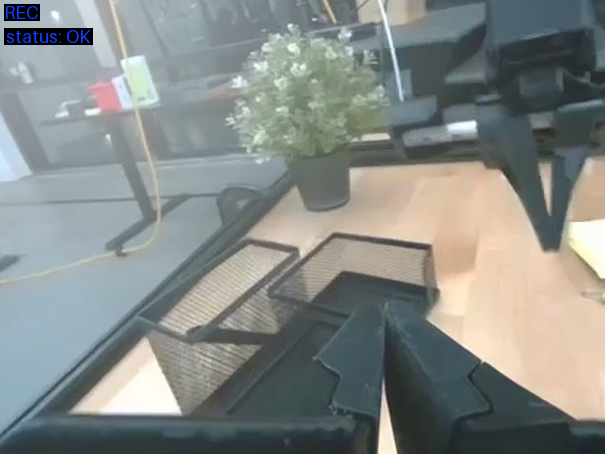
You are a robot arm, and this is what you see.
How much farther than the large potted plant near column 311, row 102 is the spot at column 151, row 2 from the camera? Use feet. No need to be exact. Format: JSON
{"answer_ft": 10}

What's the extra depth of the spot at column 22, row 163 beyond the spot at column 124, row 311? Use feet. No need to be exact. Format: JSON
{"answer_ft": 8}

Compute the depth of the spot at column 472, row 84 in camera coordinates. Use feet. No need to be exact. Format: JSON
{"answer_ft": 3}

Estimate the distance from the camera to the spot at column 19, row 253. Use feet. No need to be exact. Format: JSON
{"answer_ft": 10}

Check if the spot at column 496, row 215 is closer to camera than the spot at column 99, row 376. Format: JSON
{"answer": false}

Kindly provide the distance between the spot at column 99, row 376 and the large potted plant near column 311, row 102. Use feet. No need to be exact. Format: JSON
{"answer_ft": 1}

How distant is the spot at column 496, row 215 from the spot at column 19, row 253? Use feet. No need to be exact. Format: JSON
{"answer_ft": 10}

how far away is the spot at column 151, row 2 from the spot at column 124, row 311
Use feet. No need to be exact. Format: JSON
{"answer_ft": 8}

